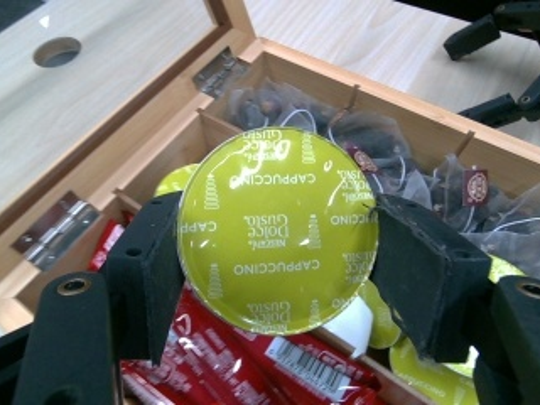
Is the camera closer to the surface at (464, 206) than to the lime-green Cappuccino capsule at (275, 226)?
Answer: No.
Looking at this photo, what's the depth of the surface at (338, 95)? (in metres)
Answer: Along the camera's viewing axis, the surface at (338, 95) is 0.241 metres out.
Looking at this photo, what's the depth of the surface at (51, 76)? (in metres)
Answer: Measured from the camera, the surface at (51, 76) is 0.351 metres away.
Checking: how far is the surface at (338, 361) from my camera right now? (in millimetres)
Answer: From where the picture was taken, the surface at (338, 361) is about 152 millimetres away.
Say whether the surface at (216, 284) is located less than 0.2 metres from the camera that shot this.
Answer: Yes.
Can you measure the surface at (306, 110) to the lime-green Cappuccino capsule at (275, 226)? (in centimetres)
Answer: The distance from the surface at (306, 110) to the lime-green Cappuccino capsule at (275, 226) is 16.5 centimetres.
